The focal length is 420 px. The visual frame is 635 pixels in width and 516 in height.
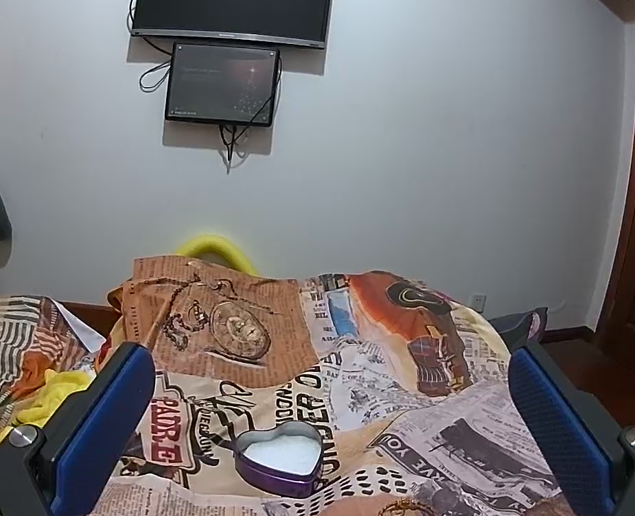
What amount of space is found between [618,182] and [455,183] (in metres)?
1.076

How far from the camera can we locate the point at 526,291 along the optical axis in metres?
1.946

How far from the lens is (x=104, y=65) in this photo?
4.393 ft

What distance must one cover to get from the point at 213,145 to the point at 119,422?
1.527 meters

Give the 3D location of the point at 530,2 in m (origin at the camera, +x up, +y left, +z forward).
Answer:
(1.189, -1.006, 1.529)

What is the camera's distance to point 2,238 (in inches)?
55.39

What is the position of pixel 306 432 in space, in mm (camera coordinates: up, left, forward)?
(-209, 14, 473)

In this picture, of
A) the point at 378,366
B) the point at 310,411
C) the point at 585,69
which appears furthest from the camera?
the point at 585,69

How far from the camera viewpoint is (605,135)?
5.864ft

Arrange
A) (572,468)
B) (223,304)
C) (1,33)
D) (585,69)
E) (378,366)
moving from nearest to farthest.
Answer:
(572,468) → (378,366) → (223,304) → (1,33) → (585,69)

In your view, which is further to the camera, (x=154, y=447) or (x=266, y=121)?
(x=266, y=121)

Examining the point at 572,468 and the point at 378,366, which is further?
the point at 378,366

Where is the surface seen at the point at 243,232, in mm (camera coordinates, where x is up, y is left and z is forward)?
(96, 288, 1619)

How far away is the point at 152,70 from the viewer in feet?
4.536

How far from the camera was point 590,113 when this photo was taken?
5.701ft

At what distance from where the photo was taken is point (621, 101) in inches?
69.01

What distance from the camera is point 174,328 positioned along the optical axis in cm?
72.0

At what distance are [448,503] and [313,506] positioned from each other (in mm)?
131

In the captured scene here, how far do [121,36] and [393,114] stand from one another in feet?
3.691

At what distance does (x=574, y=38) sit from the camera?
5.285 feet

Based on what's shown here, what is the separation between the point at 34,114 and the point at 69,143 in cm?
20.9

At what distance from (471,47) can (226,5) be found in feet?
3.372

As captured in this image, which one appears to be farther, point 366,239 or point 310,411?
point 366,239
